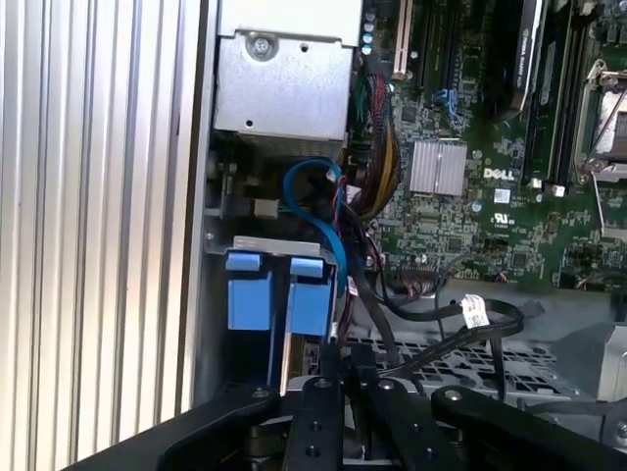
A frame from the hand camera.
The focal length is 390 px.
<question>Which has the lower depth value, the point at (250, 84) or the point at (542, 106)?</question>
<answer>the point at (250, 84)</answer>
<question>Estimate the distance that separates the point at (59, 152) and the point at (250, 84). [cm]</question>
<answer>about 26.4 cm</answer>
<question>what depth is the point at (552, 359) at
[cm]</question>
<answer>about 33.1 cm</answer>
